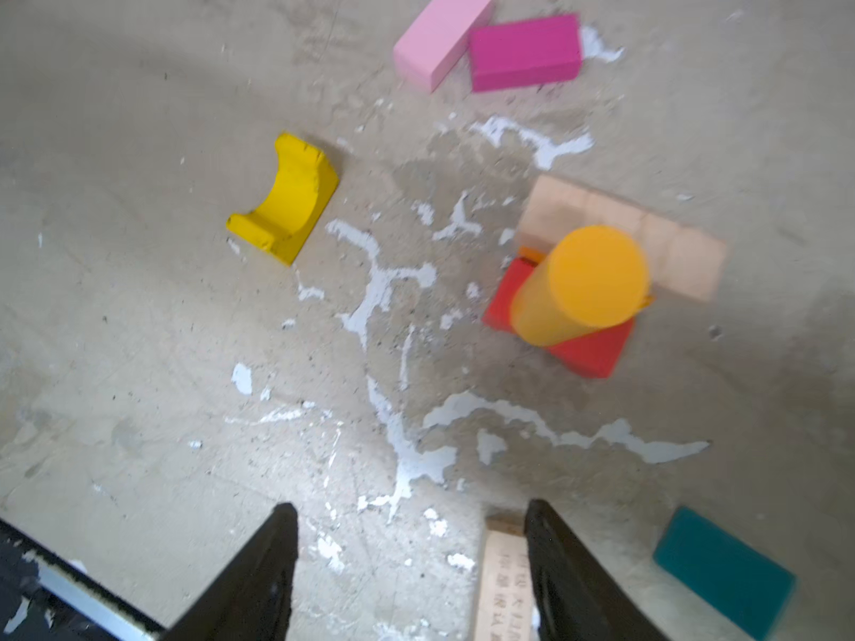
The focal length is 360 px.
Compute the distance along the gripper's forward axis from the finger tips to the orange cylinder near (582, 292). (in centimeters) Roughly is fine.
Still 4 cm.
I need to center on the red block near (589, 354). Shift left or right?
Right, judging by the image.
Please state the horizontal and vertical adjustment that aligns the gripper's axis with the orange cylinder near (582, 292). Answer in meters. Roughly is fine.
The in-plane displacement from the gripper axis to the orange cylinder near (582, 292) amounts to 0.05 m to the right and 0.05 m up.
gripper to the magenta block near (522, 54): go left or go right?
Right.
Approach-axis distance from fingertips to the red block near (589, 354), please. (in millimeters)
Looks like 75 mm.
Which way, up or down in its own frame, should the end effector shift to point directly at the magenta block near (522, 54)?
To aim directly at the magenta block near (522, 54), the end effector must shift, in its own frame, up.
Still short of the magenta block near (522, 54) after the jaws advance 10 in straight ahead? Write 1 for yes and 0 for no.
0
